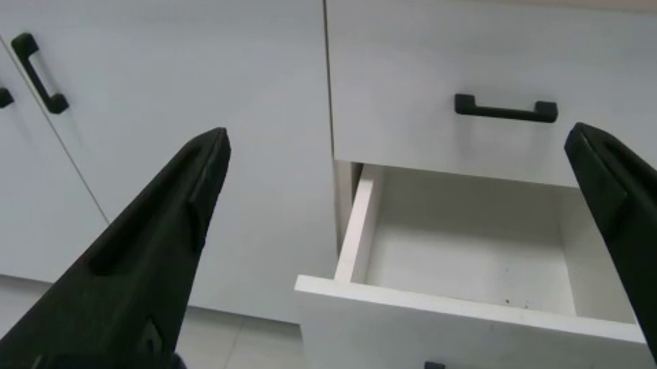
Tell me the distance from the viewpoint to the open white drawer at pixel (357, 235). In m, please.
0.512 m
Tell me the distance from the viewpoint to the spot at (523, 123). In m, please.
0.451 m
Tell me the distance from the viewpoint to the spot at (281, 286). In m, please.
0.763 m
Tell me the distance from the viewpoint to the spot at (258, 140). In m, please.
0.549 m
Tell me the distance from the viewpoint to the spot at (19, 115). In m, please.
0.623 m
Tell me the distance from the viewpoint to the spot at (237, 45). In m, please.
0.466 m
